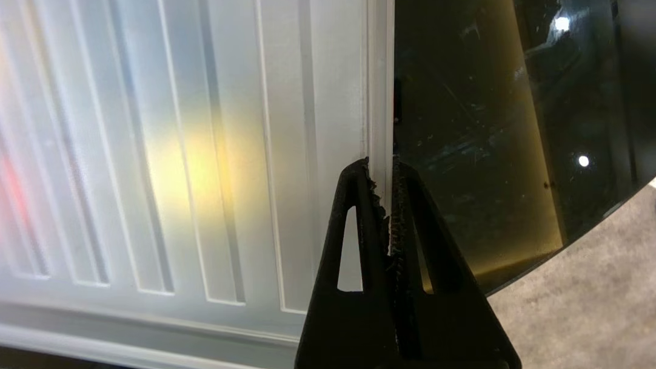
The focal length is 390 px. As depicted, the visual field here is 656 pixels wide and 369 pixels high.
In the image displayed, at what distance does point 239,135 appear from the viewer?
0.542 ft

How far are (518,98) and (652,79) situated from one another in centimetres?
7.7

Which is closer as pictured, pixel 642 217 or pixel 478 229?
pixel 478 229

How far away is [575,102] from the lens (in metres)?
0.227

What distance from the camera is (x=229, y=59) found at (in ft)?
0.506

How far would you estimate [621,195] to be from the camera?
252mm

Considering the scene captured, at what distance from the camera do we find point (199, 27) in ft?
0.498

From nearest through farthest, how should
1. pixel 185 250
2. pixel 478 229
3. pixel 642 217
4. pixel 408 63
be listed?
1. pixel 185 250
2. pixel 408 63
3. pixel 478 229
4. pixel 642 217

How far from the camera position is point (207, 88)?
160 mm

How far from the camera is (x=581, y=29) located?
21.1cm

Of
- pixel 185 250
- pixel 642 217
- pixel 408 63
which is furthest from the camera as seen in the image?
pixel 642 217

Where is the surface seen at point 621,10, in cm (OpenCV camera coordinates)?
(15.9, -9.4, 20.6)

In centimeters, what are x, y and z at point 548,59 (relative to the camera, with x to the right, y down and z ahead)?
(12.5, -7.1, 21.8)

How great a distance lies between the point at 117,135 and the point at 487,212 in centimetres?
21.8

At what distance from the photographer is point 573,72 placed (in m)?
0.220

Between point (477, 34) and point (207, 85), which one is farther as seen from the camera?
point (477, 34)

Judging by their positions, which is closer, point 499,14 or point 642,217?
point 499,14

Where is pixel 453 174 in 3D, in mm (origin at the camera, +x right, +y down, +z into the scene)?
(79, -7, 246)

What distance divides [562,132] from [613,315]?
2.428 feet

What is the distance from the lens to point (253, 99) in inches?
6.24

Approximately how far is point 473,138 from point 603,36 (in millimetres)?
88

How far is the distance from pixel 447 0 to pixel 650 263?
31.05 inches

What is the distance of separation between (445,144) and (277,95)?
0.124m
